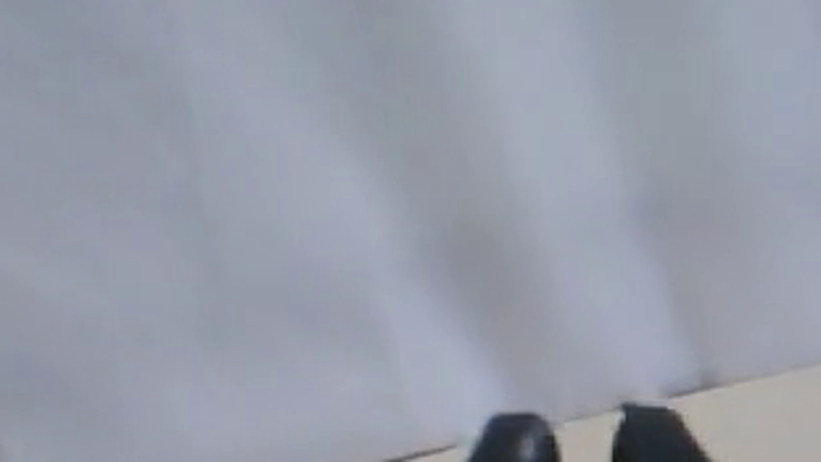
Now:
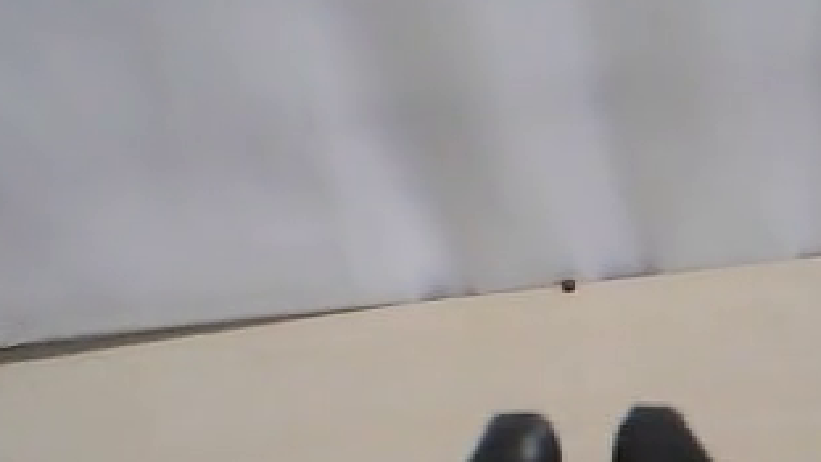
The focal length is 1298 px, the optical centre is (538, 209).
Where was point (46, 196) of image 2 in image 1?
[109, 376]
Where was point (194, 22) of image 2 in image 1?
[236, 191]
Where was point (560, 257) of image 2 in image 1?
[618, 380]
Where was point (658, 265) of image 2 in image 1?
[716, 378]
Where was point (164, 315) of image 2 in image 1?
out of view
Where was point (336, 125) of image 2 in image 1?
[382, 274]
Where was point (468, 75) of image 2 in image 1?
[506, 211]
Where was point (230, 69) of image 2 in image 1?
[275, 232]
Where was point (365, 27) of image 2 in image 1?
[401, 177]
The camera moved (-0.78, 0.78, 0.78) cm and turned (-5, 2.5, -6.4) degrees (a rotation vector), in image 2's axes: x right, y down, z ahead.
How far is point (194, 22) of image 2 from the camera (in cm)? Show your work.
In image 1: (236, 191)
Lens distortion: small
With the camera's turn undone = (236, 191) rotated by (5, -2.5, 6.4) degrees = (184, 39)
Disparity in y = 39 - 22 = 17 px
Pixels from centre = 39 - 209 = -170 px
Depth = (focal length * move down - pixels from centre * move ahead) / disparity = (1298 * 0.78 - (-170) * 0.78) / 17 = (1012.44 - (-132.6)) / 17 = 1145.04 / 17 = 67.4 cm
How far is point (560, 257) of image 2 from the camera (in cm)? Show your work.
In image 1: (618, 380)
Lens distortion: small
With the camera's turn undone = (618, 380) rotated by (5, -2.5, 6.4) degrees = (548, 270)
Disparity in y = 270 - 257 = 13 px
Pixels from centre = 270 - 209 = 61 px
Depth = (focal length * move down - pixels from centre * move ahead) / disparity = (1298 * 0.78 - 61 * 0.78) / 13 = (1012.44 - 47.58) / 13 = 964.86 / 13 = 74.2 cm
